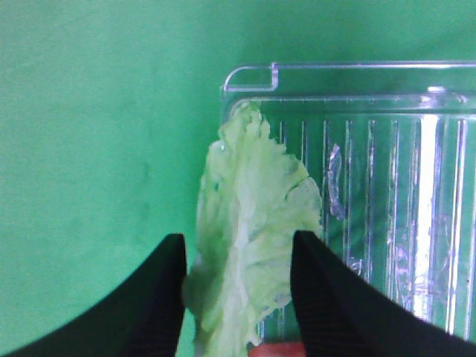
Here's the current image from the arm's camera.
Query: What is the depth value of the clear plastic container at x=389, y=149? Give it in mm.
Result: 185 millimeters.
